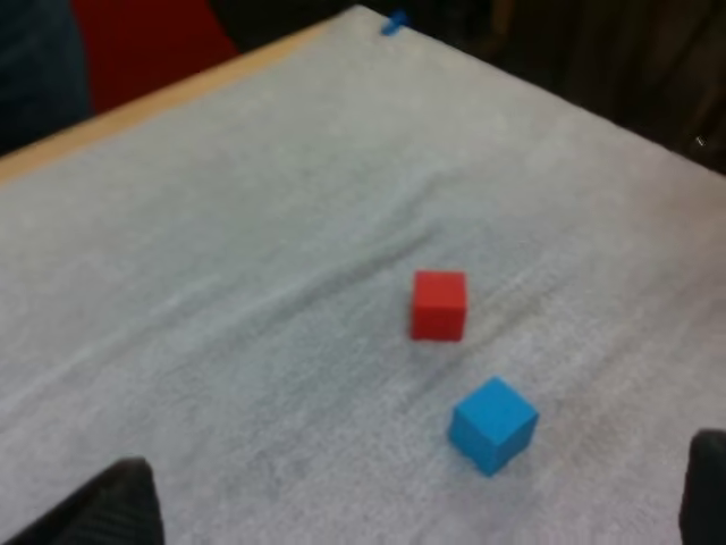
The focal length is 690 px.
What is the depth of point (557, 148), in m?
0.79
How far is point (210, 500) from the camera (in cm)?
46.6
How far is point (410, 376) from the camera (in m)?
0.55
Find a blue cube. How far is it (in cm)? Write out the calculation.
Position in the image: (492, 425)
Edges: (462, 454), (521, 395)
Size in pixels = √((521 − 462)² + (454 − 395)²) = 83 px
Actual size ≈ 5.9 cm
Depth = focal length × actual size / size in pixels = 690 × 5.9 / 83 = 49.0 cm
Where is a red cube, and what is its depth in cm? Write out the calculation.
Position in the image: (439, 303)
Edges: (437, 341), (440, 270)
Size in pixels = √((440 − 437)² + (341 − 270)²) = 71 px
Actual size ≈ 5.7 cm
Depth = focal length × actual size / size in pixels = 690 × 5.7 / 71 = 55.4 cm
